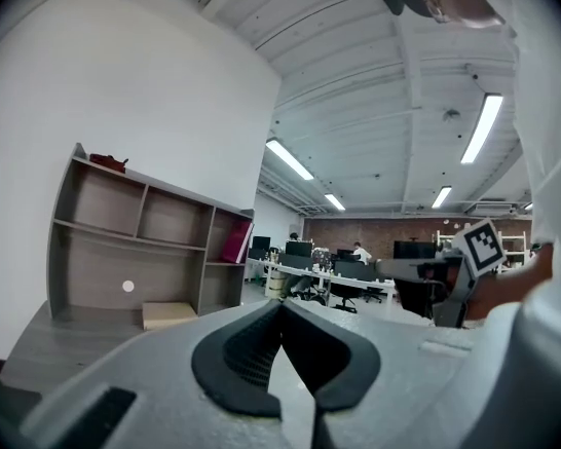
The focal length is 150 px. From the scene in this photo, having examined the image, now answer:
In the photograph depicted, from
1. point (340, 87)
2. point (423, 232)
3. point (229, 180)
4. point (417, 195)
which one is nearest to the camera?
point (229, 180)

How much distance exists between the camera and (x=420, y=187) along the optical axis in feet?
9.470

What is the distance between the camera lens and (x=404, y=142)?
1.851 metres

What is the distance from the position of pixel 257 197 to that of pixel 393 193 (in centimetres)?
393.8

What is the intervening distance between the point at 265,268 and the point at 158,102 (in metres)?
4.812

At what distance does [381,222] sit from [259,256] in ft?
13.049

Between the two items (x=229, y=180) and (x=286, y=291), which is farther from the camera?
(x=286, y=291)

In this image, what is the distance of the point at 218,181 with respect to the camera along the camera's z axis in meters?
0.859

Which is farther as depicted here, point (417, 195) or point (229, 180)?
point (417, 195)

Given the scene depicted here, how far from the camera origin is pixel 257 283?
4.654 meters

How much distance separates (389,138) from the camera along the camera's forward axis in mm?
1877

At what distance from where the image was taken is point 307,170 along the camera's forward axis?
253.6 cm

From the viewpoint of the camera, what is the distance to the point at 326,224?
17.823ft

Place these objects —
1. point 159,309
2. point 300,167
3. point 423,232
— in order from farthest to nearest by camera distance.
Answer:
point 423,232 → point 300,167 → point 159,309

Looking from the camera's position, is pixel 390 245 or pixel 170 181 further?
pixel 390 245

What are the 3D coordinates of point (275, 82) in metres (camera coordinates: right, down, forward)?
(-0.050, -1.418, 1.234)

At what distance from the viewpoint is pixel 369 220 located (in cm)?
472.7

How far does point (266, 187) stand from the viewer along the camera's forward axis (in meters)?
4.529

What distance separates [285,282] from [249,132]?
10.542ft

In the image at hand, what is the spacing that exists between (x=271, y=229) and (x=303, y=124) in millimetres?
3766

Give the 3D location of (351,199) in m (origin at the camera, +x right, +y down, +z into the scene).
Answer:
(2.210, -0.770, 4.523)

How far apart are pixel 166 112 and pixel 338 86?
1712 mm

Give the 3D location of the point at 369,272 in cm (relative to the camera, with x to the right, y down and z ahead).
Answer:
(142.5, 77.6, 222.5)
